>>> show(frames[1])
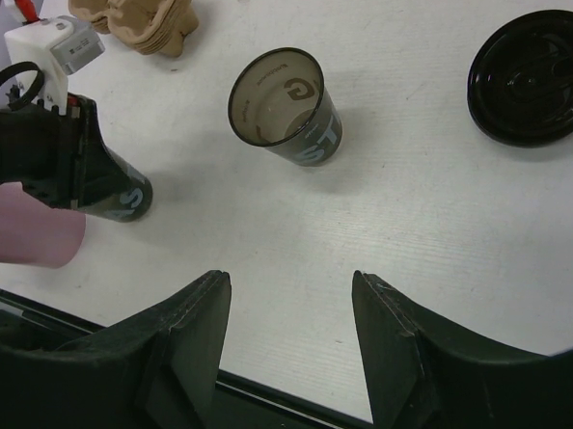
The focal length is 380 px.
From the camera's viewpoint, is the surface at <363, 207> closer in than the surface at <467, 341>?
No
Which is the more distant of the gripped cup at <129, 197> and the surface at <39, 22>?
The gripped cup at <129, 197>
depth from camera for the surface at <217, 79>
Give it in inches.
18.7 in
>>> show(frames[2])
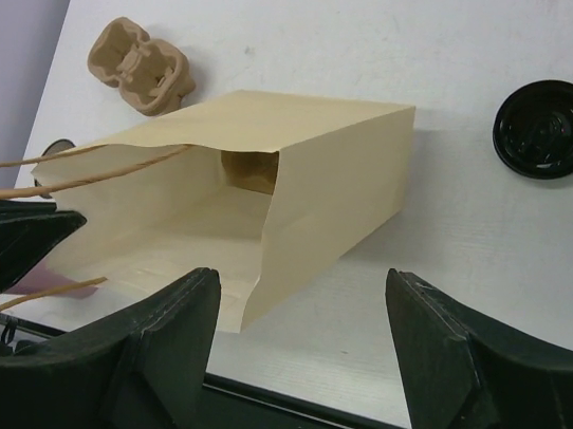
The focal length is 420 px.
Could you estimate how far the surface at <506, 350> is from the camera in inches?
2.6 in
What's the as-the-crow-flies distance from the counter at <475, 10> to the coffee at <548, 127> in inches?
6.8 in
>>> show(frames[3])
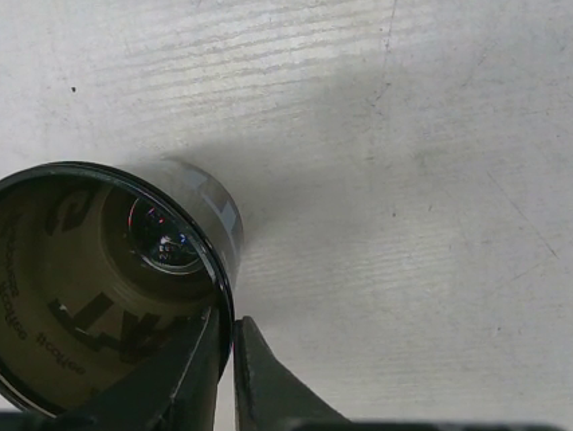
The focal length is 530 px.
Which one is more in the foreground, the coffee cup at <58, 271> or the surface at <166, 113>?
The coffee cup at <58, 271>
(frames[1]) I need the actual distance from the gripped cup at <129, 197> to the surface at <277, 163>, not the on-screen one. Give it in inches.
6.9 in
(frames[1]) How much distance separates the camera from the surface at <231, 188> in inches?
16.8 in
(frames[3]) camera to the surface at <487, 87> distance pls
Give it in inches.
8.6 in
